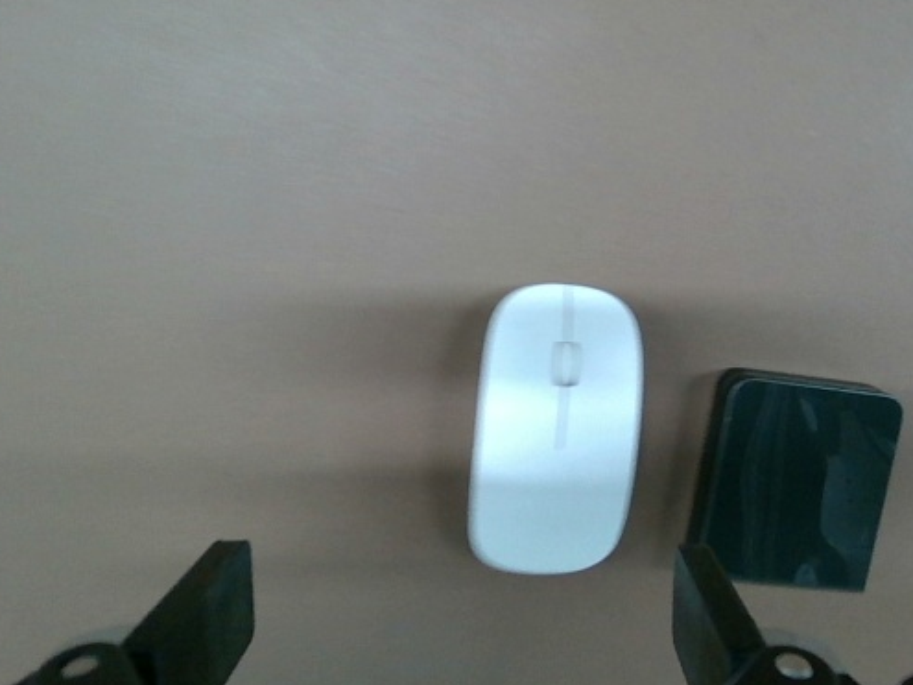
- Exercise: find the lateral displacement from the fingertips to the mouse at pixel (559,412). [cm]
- right by 2.9 cm
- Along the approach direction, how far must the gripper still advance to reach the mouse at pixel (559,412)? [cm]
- around 9.9 cm
